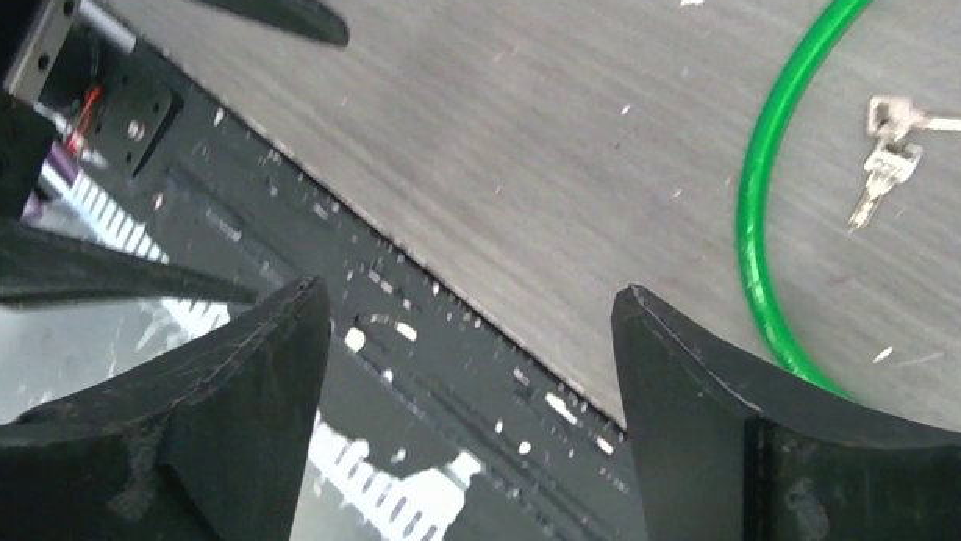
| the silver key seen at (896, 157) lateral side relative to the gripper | right |
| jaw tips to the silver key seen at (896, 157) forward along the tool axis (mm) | 122 |
